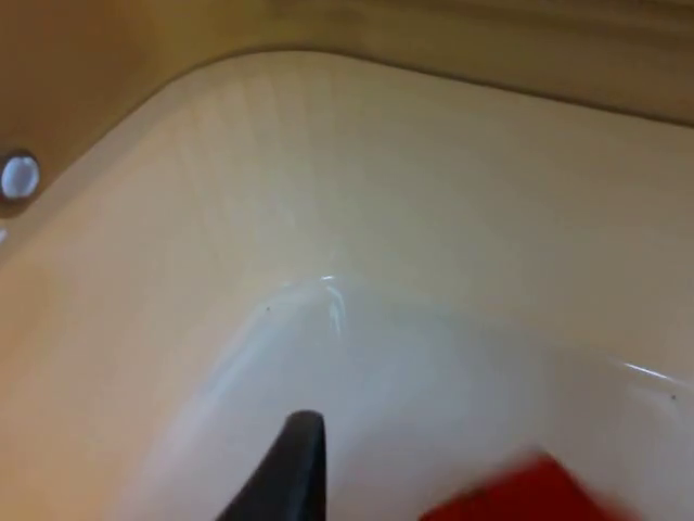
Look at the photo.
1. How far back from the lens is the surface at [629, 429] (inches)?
Approximately 11 in.
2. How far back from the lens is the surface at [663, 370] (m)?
Approximately 0.30 m.
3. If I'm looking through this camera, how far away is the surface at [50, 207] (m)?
Approximately 0.21 m.
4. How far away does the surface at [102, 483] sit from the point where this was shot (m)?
Approximately 0.28 m.
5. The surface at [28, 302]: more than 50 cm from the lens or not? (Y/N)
N.
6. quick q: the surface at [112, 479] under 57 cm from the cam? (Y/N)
Y.
